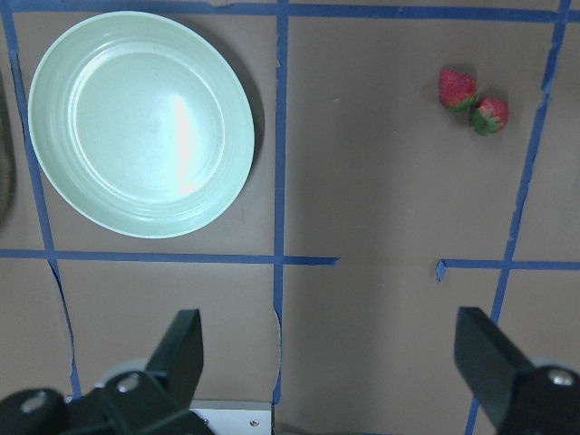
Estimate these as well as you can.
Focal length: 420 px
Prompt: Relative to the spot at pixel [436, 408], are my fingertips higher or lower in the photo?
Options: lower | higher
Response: higher

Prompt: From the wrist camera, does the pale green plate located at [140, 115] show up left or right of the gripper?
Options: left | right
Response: left

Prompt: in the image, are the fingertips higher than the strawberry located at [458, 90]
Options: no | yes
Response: no

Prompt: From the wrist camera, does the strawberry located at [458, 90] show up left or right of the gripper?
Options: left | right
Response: right

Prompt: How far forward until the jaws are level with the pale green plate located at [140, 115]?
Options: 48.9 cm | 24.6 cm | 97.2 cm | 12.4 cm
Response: 24.6 cm

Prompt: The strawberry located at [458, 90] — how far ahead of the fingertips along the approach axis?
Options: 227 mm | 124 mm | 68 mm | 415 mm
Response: 227 mm

